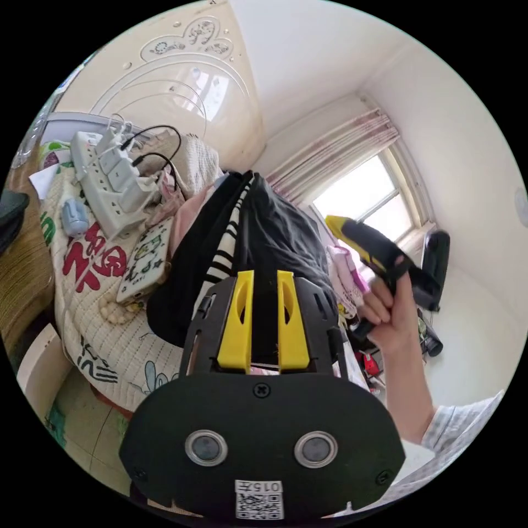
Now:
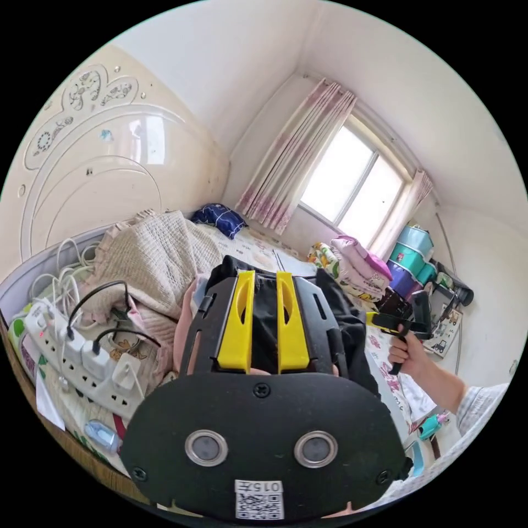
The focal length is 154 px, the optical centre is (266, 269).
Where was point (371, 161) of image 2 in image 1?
[389, 196]
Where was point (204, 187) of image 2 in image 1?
[237, 154]
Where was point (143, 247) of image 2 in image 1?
[189, 150]
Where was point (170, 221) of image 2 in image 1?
[209, 152]
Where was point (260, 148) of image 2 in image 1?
[297, 144]
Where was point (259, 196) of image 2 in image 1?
[279, 183]
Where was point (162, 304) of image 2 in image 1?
[185, 185]
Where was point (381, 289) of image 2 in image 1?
[357, 306]
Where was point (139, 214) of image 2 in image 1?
[191, 134]
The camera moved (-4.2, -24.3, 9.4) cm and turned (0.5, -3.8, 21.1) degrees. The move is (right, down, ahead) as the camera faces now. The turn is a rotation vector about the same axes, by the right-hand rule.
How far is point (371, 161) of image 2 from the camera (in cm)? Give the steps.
Same point in image 1: (389, 196)
Lens distortion: too large to triangulate
Estimated depth ≈ 200.4 cm
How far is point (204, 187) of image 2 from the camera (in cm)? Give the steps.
Same point in image 1: (237, 154)
Lens distortion: too large to triangulate
Estimated depth ≈ 133.4 cm
